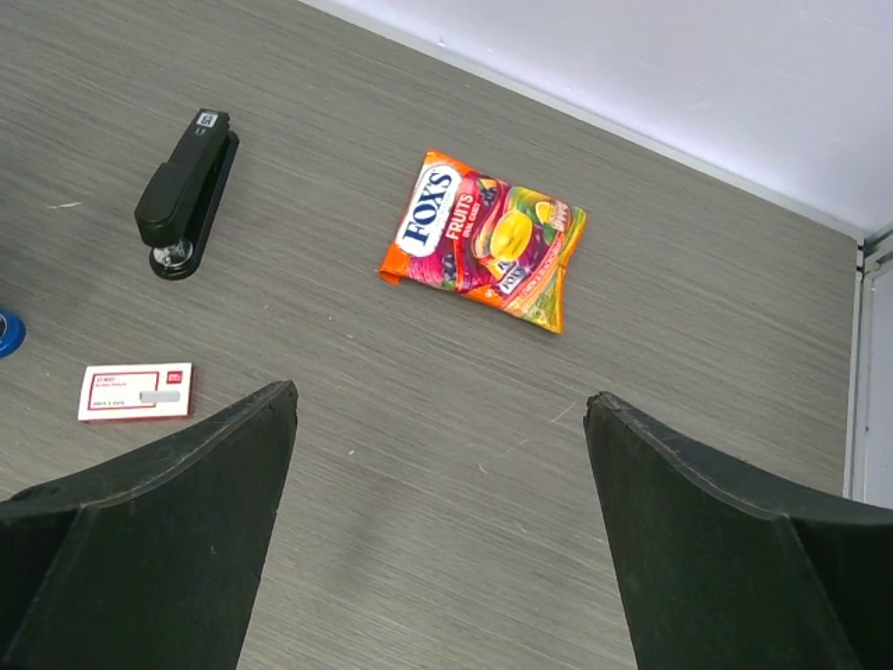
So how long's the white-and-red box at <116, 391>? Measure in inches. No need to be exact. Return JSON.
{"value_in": 3}

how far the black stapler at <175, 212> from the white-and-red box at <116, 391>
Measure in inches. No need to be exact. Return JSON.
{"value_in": 5}

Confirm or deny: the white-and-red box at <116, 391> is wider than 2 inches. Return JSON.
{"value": false}

